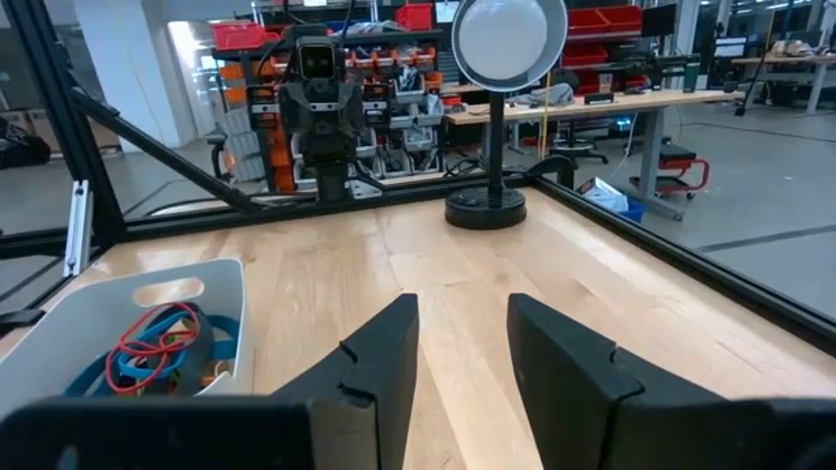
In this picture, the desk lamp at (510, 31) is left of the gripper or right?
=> Right.
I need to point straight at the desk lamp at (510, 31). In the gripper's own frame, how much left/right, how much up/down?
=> Right 3.4 inches / up 4.0 inches.
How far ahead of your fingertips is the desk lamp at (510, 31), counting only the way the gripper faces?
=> 16.0 inches.
